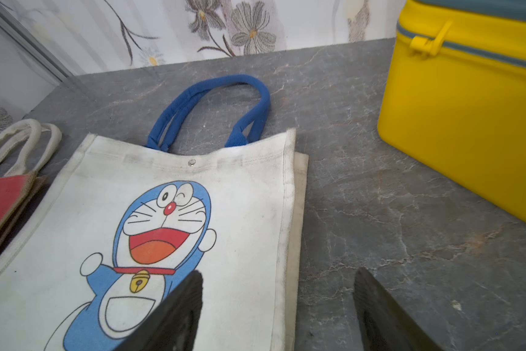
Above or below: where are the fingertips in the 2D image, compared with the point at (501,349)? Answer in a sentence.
The fingertips appear above the point at (501,349) in the 2D image.
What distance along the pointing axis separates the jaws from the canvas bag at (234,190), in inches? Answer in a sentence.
The forward distance from the fingertips along the gripper's pointing direction to the canvas bag at (234,190) is 5.9 inches.
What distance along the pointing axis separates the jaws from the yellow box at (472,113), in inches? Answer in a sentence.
The forward distance from the fingertips along the gripper's pointing direction to the yellow box at (472,113) is 4.1 inches.
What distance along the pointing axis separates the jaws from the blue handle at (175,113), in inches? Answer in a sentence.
The forward distance from the fingertips along the gripper's pointing direction to the blue handle at (175,113) is 12.2 inches.
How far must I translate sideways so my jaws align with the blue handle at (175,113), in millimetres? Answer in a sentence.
Lining my fingers up with the blue handle at (175,113) takes a sideways move of 183 millimetres to the left.
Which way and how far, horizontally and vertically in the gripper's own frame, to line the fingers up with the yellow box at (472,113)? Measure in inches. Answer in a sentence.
The alignment correction needed for the yellow box at (472,113) in gripper coordinates is 6.2 inches to the right and 1.9 inches up.
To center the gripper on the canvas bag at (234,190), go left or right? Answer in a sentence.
To line up with the canvas bag at (234,190), the gripper must shift left.
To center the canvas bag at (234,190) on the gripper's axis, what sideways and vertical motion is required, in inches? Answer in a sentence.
Aligning the claw with the canvas bag at (234,190) in the tool frame takes 2.0 inches to the left and 1.9 inches down.
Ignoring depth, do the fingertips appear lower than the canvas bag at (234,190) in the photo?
Yes.
